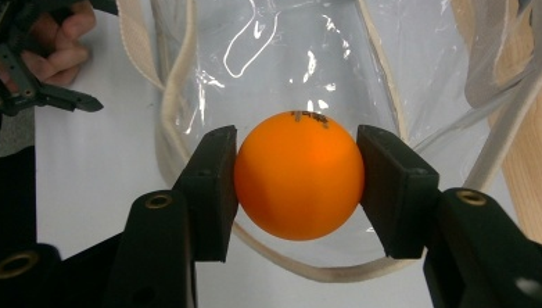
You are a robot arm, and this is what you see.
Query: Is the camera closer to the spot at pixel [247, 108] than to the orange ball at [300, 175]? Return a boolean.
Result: False
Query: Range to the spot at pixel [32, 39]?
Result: Maybe 29.1 centimetres.
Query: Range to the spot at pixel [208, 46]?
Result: 34.8 centimetres, roughly.
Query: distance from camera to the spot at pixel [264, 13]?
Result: 35.3 centimetres from the camera.
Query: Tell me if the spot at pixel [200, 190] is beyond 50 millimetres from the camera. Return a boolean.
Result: True
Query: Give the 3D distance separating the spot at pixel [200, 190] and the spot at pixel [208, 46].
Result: It comes to 30.6 centimetres.
